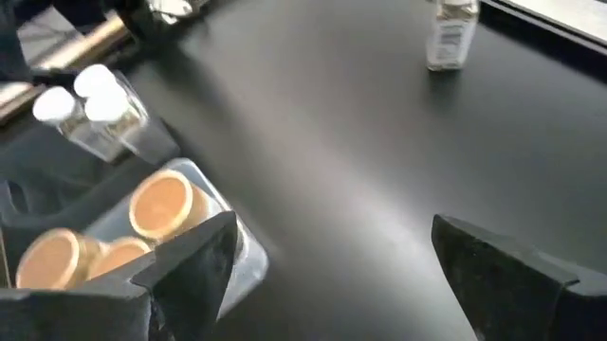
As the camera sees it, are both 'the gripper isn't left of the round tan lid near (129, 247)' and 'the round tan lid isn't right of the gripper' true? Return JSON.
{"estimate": "yes"}
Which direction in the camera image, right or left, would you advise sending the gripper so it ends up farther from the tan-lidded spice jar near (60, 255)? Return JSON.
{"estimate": "right"}
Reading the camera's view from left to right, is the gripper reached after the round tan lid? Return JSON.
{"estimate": "yes"}
